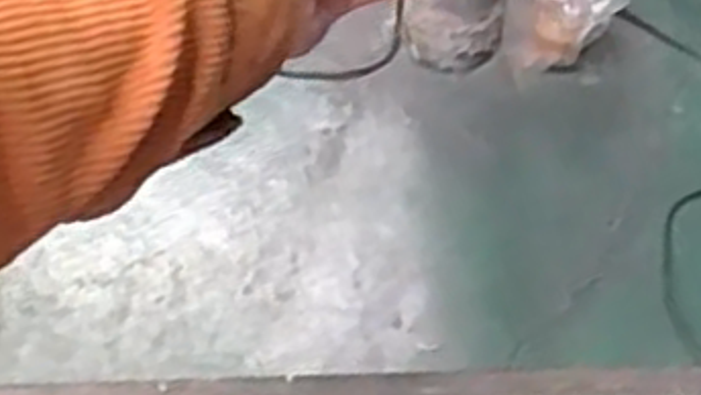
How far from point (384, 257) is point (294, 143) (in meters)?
0.191

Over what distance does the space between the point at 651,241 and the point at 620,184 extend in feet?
0.259

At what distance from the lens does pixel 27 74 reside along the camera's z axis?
400 mm

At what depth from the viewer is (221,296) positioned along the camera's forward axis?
4.653 ft

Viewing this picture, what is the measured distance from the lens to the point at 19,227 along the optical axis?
16.39 inches

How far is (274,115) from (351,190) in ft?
0.455

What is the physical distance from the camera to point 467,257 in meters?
1.437

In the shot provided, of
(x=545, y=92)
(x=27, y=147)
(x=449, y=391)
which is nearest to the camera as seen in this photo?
(x=27, y=147)

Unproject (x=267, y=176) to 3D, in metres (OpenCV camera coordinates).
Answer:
(-0.095, -0.025, 1.515)

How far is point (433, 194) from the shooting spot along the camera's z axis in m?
1.486

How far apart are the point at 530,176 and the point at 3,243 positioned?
43.58 inches

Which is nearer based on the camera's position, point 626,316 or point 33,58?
point 33,58

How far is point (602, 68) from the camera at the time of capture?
1560mm

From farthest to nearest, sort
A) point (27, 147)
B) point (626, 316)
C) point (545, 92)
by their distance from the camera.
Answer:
point (545, 92), point (626, 316), point (27, 147)

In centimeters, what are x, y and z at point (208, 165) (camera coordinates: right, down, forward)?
(-16.3, -3.7, 151.2)

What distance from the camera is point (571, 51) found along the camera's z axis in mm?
1541

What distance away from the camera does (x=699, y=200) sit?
57.35 inches

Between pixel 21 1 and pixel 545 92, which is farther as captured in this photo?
pixel 545 92

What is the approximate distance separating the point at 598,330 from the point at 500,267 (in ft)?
0.412

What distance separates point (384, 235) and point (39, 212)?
1050 millimetres

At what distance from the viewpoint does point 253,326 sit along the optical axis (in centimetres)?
140.1

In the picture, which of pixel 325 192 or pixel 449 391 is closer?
pixel 449 391

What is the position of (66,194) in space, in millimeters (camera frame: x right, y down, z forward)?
(-92, -1, 425)
